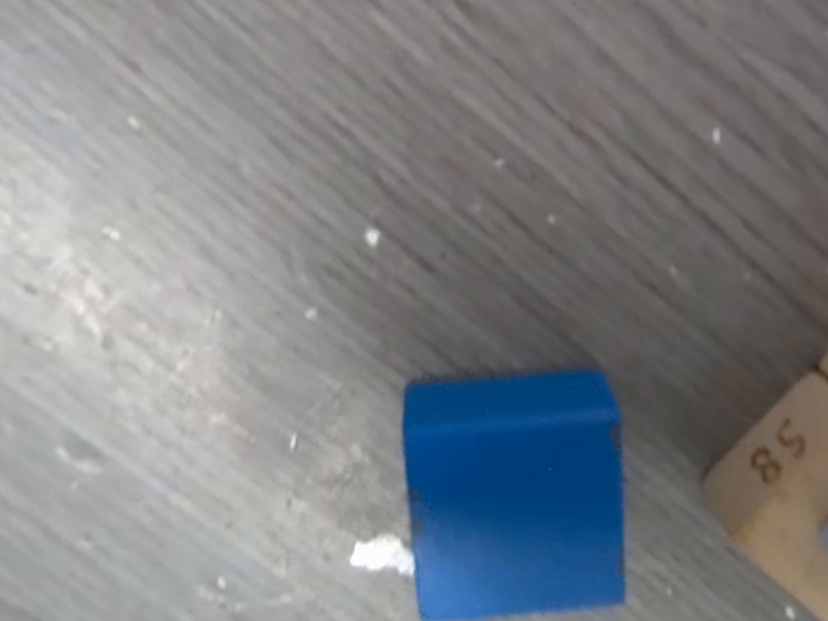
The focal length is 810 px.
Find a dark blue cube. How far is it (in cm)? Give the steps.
Location: (510, 446)
Edge pixels: (410, 503), (621, 488)
Apparent size = √((621 − 410)² + (503 − 488)²) = 212 px
Real size ≈ 2.8 cm
Distance from the camera = focal length × real size ÷ apparent size = 810 × 2.8 ÷ 212 = 10.7 cm
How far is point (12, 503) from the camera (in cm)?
12.3
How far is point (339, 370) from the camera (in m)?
0.12
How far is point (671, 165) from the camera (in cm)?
11.0
